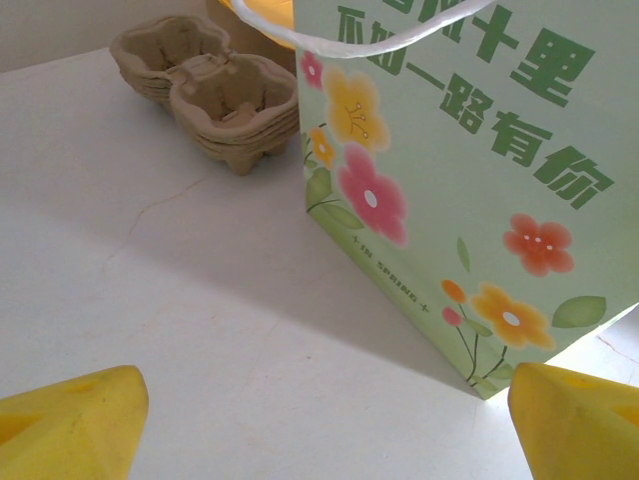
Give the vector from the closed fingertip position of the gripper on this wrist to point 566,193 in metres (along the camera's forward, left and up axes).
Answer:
(0.046, -0.087, 0.051)

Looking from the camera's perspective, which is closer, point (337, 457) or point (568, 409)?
point (568, 409)

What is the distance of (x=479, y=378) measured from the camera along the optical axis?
26.1 centimetres

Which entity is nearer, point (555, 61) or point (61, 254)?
point (555, 61)

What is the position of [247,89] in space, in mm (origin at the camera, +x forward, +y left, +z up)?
(381, 71, 146)

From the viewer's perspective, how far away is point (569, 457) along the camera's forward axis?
73mm

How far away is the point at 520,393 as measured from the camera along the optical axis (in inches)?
3.52

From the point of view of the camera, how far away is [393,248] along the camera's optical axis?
0.264 meters

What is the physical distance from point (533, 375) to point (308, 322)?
222 millimetres

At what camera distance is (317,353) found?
283 mm

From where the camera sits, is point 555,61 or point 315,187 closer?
point 555,61

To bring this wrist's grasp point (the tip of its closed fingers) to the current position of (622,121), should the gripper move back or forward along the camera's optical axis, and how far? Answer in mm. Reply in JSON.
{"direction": "forward", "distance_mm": 21}

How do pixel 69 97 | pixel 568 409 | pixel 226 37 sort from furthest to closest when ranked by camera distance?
pixel 69 97, pixel 226 37, pixel 568 409

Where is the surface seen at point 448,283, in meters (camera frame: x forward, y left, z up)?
(0.233, -0.076, -0.026)

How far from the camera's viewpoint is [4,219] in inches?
13.57

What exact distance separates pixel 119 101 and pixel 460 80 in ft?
1.369

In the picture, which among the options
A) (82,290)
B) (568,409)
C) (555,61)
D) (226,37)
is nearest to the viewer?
(568,409)

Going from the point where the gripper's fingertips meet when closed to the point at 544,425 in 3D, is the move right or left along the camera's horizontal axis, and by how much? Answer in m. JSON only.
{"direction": "right", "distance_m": 0.045}

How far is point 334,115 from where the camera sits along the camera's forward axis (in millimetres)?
237

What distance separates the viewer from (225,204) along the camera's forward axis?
360 millimetres

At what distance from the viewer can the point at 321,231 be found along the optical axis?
345mm

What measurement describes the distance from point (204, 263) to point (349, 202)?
0.436 ft

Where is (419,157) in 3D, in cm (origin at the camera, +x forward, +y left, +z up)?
(19.4, -4.9, 4.1)

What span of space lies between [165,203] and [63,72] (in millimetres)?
267

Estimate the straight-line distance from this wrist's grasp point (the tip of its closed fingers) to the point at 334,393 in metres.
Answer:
0.188

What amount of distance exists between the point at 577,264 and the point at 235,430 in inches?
8.57

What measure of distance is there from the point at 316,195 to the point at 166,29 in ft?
0.854
